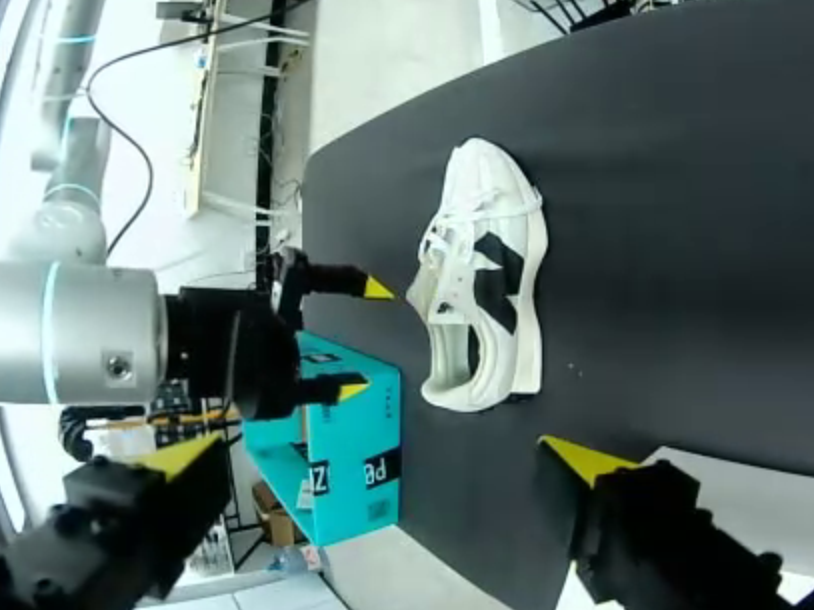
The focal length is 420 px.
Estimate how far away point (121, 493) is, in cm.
6.3
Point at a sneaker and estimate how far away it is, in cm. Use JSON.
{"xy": [483, 245], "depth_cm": 40.2}
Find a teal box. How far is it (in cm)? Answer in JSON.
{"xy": [329, 461], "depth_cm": 57.8}
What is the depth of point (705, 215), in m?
0.262
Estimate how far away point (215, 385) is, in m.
0.274
